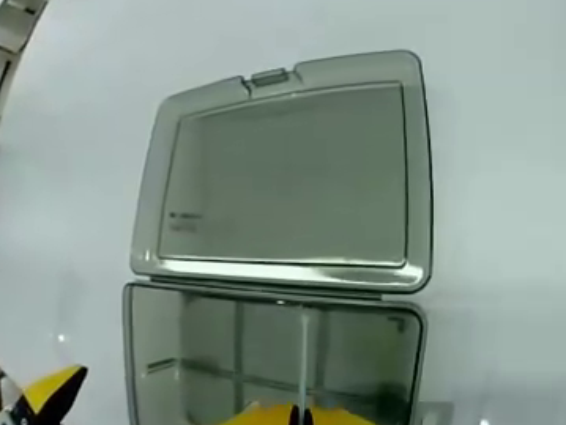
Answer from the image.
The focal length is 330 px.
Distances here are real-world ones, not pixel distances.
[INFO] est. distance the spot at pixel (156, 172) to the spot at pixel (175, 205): 0.028 m
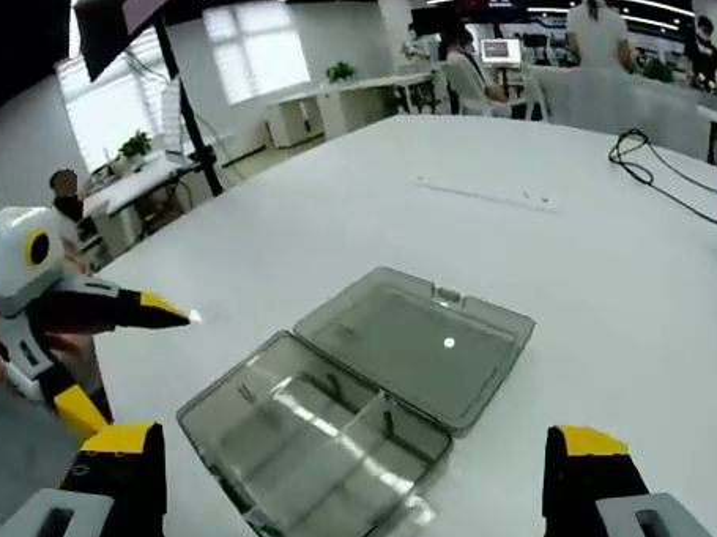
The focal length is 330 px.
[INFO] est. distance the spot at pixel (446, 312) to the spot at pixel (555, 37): 5.309 m
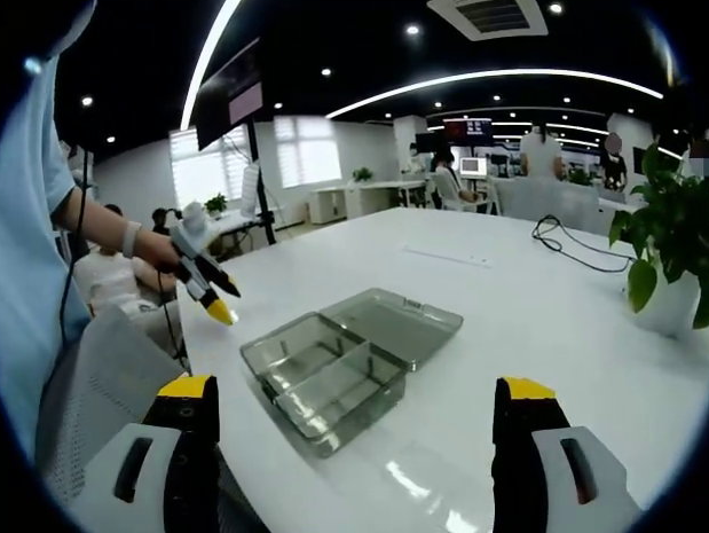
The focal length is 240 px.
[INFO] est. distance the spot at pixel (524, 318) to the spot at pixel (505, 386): 0.285 m
